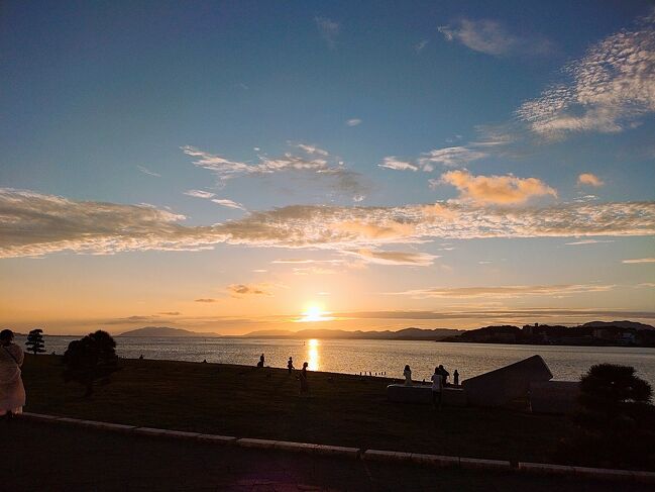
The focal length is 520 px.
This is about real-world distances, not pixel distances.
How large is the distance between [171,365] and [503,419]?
34.7 meters

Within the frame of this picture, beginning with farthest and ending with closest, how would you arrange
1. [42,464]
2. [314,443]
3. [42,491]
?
[314,443], [42,464], [42,491]

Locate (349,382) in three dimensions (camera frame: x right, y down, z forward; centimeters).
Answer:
(141, 870, 3321)

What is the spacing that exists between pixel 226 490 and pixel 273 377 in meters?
30.1

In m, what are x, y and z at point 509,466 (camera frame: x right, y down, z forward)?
(2.89, 3.51, 8.31)

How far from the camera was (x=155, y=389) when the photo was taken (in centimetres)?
2446

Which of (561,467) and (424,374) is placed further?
(424,374)

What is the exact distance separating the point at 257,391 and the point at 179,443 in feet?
52.5

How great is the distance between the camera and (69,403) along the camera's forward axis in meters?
18.0

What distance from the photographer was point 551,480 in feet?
26.1

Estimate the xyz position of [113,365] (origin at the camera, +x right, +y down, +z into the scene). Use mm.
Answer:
(-8837, 4935, 21552)

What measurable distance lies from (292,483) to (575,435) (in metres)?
6.65

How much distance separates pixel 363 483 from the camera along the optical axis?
753cm

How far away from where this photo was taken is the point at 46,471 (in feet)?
25.2

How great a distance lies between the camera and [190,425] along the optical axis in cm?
1359

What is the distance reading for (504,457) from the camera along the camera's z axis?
37.1 ft

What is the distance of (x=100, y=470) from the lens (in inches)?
309

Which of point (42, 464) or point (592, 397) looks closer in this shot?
point (42, 464)

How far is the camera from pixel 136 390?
23707 millimetres

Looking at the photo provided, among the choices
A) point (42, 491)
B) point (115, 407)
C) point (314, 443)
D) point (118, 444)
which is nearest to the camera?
point (42, 491)

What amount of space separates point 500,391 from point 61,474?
1787cm

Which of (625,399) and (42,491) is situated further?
(625,399)

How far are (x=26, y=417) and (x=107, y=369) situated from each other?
976 centimetres
